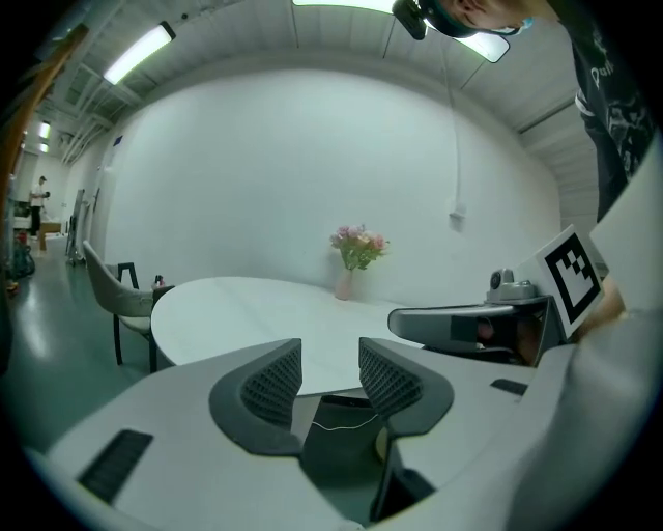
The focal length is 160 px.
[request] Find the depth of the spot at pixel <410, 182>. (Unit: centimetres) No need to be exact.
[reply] 75cm.
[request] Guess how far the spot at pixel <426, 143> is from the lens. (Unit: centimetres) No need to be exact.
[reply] 73cm.
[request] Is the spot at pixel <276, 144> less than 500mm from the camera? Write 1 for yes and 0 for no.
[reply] 0
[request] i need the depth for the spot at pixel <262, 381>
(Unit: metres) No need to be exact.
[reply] 0.06m.
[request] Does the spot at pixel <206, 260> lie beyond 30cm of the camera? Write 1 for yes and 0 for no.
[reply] 1
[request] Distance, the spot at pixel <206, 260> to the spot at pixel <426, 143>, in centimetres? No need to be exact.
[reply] 149cm.
